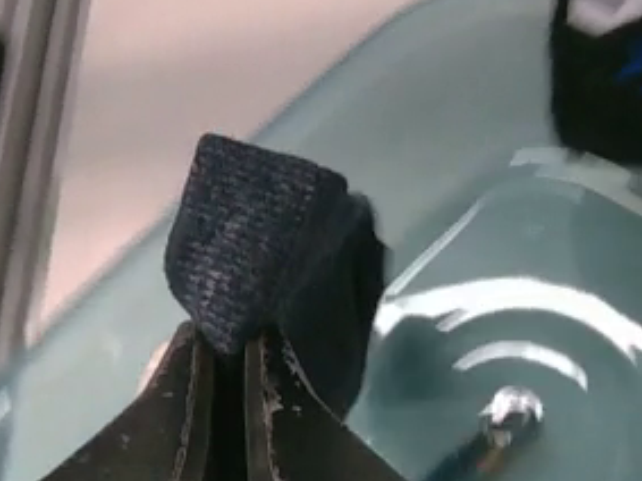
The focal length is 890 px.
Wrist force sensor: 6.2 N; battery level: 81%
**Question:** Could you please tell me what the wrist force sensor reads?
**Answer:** The wrist force sensor reads 6.2 N.

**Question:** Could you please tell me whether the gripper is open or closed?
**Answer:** Mostly closed

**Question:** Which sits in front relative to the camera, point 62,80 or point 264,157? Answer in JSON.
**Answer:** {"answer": "point 264,157"}

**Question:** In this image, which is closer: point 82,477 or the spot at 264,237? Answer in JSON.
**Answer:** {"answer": "point 82,477"}

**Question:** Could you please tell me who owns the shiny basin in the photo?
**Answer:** I'm afraid I can't tell who owns the basin from a photo.

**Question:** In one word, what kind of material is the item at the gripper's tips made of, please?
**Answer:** Fabric

